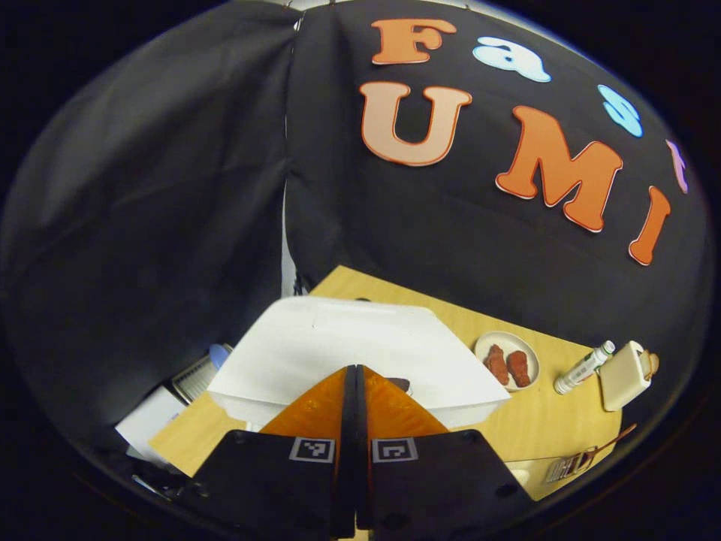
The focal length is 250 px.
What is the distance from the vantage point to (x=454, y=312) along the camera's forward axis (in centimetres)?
63.0

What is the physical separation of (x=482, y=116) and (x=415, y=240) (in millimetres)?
459

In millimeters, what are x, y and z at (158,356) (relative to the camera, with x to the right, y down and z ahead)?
(-650, 313, 518)

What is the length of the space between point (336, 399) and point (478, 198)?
2.031 ft

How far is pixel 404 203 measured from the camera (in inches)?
26.04

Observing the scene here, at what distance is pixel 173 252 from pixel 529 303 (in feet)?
3.343

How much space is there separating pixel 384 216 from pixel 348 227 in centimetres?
14.9

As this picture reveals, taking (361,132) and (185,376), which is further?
(185,376)

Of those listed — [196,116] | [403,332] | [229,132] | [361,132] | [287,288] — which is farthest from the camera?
[287,288]

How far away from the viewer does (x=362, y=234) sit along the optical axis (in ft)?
2.573

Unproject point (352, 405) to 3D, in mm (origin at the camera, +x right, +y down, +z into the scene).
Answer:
(-3, 71, 95)

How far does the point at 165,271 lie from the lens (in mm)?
490

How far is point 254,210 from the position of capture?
2.412 ft

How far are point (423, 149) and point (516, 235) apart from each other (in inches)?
14.14

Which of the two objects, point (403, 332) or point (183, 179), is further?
point (183, 179)

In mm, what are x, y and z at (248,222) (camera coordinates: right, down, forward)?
(-376, -187, 735)

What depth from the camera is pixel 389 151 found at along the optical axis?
1.993 ft

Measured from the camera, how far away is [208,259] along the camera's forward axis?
2.059 ft

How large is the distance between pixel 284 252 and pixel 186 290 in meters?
0.482

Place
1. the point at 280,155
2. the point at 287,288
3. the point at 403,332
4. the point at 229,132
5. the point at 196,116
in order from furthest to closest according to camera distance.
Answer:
the point at 287,288 > the point at 280,155 > the point at 229,132 > the point at 196,116 > the point at 403,332

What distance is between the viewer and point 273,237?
34.83 inches

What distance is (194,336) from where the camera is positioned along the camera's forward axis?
26.00 inches

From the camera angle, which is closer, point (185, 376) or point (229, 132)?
point (229, 132)
